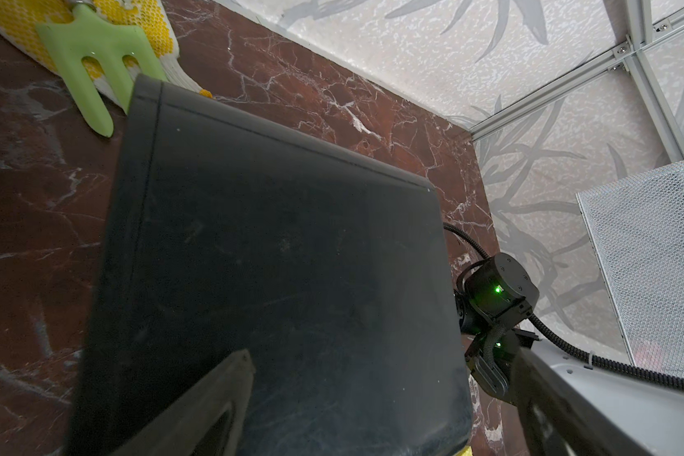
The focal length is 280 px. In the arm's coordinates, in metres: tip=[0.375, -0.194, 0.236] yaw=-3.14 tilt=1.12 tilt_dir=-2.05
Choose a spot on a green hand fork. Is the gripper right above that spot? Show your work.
Green hand fork: pixel (95, 52)
Spot straight below the gripper: (321, 362)
Gap right in the picture ~ -0.144 m
Gap up in the picture ~ 0.219 m
Picture right, in the arm's axes = (cos(yaw), sin(yaw)) = (cos(-3.14), sin(-3.14)) = (-1.000, -0.002)
Picture up, in the arm's axes = (-sin(yaw), cos(yaw)) = (0.002, -1.000)
Move = gap right * picture right + gap up * picture up = -0.144 * (-1.000, -0.002) + 0.219 * (0.002, -1.000) = (0.144, -0.219) m
Target = tip + move = (0.375, -0.194) + (0.144, -0.219) = (0.519, -0.413) m
Length of the move = sqrt(0.144**2 + (-0.219)**2) = 0.262 m
Lined up (within 0.02 m)? 0.262 >= 0.02, so no
